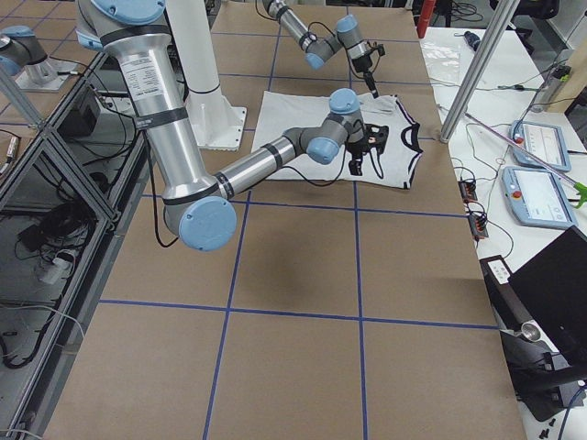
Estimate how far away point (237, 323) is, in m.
1.001
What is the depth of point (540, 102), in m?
1.718
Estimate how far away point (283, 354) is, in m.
0.951
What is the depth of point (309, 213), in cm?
123.0
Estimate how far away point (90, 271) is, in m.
1.995
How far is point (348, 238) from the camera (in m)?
1.167
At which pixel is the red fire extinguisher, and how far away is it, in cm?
(425, 14), 203.0 cm
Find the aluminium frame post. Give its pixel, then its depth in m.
(487, 55), 1.117 m
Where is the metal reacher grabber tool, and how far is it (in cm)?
(580, 189), 133.8 cm
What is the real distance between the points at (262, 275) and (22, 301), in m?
1.529
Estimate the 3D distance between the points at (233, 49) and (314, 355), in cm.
163.3
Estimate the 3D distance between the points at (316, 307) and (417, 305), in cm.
30.8
